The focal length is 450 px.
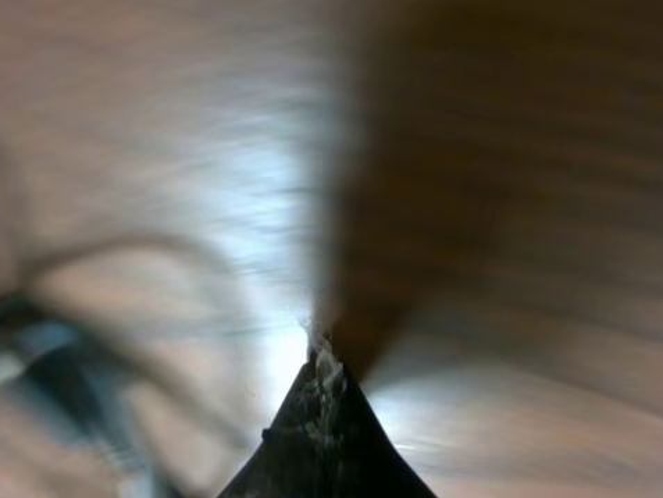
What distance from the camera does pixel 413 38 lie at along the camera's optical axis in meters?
0.063

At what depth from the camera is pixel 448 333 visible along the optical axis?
0.279 feet

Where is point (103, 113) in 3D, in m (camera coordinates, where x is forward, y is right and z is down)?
(0.075, -0.039, -0.023)

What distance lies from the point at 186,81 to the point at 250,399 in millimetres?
68

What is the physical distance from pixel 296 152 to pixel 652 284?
6.2cm

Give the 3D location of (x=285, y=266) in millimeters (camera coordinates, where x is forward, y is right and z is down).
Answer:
(84, -9, 3)

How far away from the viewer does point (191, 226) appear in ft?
0.271

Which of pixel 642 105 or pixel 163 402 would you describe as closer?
pixel 642 105

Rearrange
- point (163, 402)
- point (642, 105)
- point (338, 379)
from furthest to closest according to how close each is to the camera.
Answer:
point (163, 402) → point (338, 379) → point (642, 105)

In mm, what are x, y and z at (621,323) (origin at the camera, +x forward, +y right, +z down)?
(79, 50, 13)

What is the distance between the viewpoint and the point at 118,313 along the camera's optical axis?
0.096 meters

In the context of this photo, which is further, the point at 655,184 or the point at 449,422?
the point at 449,422

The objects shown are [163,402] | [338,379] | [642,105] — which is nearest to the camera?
[642,105]

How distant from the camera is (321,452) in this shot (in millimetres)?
63

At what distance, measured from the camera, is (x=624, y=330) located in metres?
0.079

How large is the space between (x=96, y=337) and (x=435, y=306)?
0.075 m

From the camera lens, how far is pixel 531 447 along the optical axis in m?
0.095

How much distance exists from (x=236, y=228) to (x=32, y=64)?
43mm

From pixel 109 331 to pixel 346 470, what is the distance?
2.62 inches

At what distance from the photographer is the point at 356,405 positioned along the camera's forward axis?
2.95 inches

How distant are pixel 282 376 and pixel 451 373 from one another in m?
0.035

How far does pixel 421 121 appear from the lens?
0.068m

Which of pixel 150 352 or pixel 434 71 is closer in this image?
pixel 434 71
